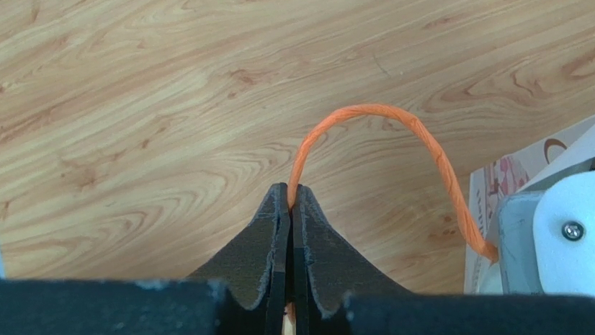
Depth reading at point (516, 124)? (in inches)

15.4 in

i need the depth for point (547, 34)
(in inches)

15.5 in

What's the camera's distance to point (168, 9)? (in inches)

18.0 in

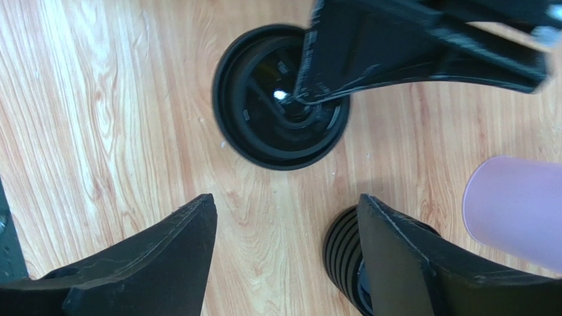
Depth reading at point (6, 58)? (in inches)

10.2 in

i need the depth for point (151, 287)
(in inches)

3.2 in

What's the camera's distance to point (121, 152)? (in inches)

11.3 in

